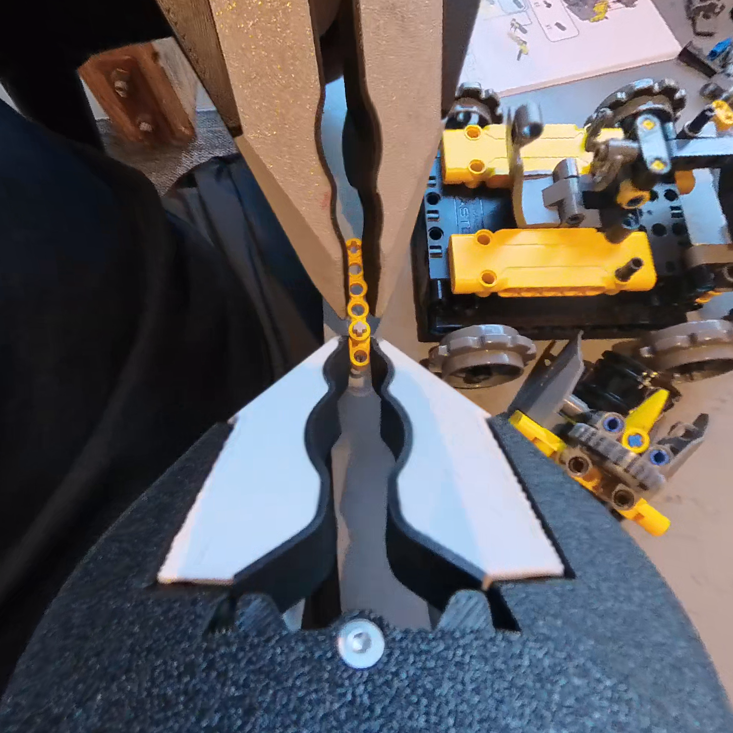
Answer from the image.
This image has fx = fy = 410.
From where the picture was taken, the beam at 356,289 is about 148 millimetres away.
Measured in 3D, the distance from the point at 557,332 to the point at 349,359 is 88 millimetres.
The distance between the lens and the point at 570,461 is 128 millimetres.
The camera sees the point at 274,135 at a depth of 117 millimetres.
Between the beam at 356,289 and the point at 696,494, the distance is 159 millimetres.
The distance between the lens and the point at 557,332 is 165 millimetres.
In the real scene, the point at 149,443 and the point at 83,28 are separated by 274 millimetres, point to point.
